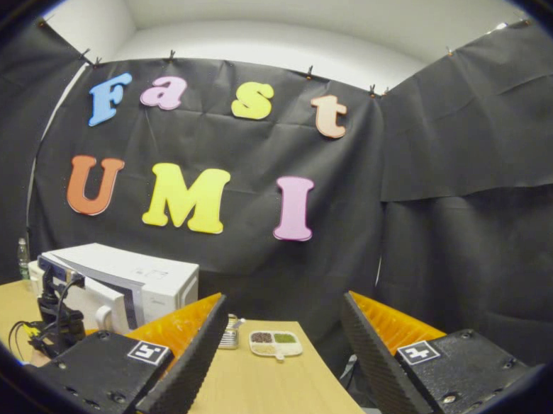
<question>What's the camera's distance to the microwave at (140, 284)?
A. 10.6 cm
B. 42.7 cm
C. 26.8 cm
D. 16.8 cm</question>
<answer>B.</answer>
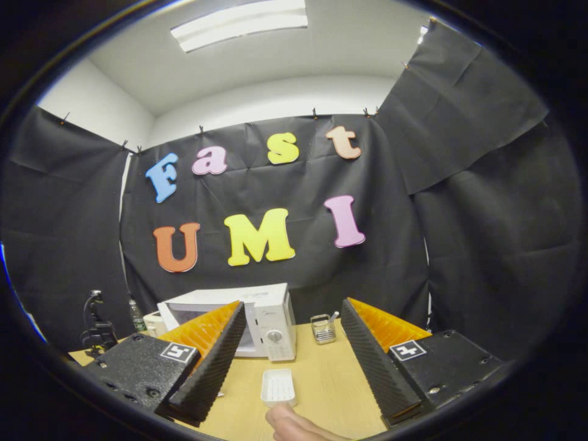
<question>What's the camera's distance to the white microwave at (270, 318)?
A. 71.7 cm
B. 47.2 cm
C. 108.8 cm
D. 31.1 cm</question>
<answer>B.</answer>
